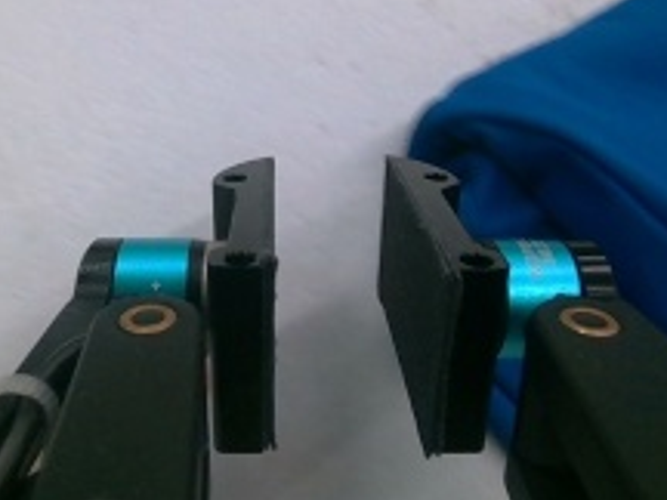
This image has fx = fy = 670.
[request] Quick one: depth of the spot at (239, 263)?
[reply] about 0.077 meters
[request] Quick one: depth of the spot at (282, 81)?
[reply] about 0.139 meters
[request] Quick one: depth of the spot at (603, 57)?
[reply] about 0.144 meters
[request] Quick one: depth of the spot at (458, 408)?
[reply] about 0.084 meters
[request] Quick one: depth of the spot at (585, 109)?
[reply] about 0.129 meters
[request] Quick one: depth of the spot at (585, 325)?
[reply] about 0.075 meters
